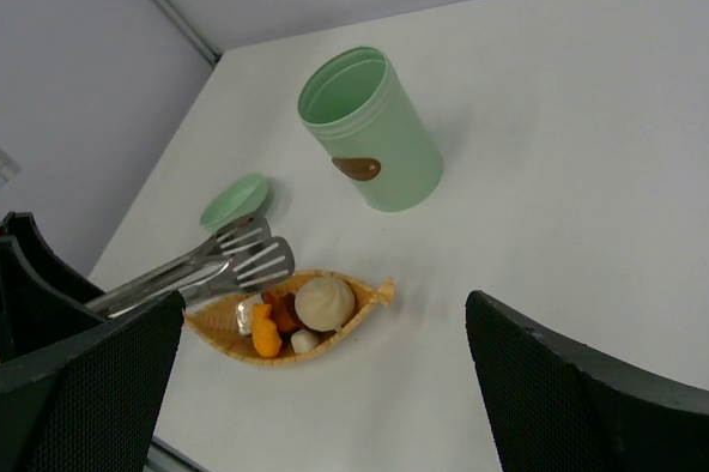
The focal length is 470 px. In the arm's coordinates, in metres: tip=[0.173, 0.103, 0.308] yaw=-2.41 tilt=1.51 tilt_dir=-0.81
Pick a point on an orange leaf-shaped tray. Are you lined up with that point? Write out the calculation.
Orange leaf-shaped tray: at (214, 324)
Where the gripper would land if lowered straight down: (513, 457)
Error right in the picture ~ -0.305 m
Error up in the picture ~ 0.172 m
Picture right, in the arm's axes = (cos(yaw), sin(yaw)) = (cos(-2.41), sin(-2.41)) = (-0.744, -0.668)
Picture up, in the arm's axes = (-sin(yaw), cos(yaw)) = (0.668, -0.744)
Move = error right * picture right + error up * picture up = -0.305 * (-0.744, -0.668) + 0.172 * (0.668, -0.744) = (0.342, 0.076) m
New position = tip + move = (0.173, 0.103) + (0.342, 0.076) = (0.515, 0.179) m
Distance to move = sqrt(0.342**2 + 0.076**2) = 0.350 m
Lined up (within 0.02 m)? 0.350 >= 0.02, so no
